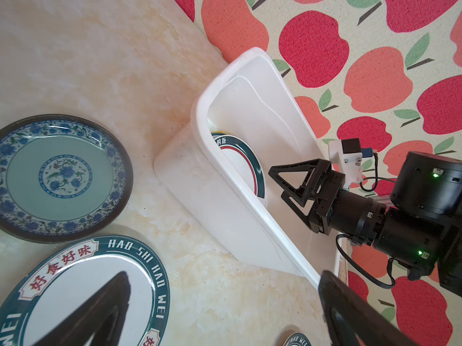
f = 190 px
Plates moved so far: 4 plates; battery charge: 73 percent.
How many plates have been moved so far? So far, 4 plates have been moved.
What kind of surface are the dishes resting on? They are on a beige surface with a mottled, marble-like look.
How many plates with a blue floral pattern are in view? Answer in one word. One
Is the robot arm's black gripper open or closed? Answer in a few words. Open
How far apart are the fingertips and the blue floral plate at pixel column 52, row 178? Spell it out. twenty-six centimetres
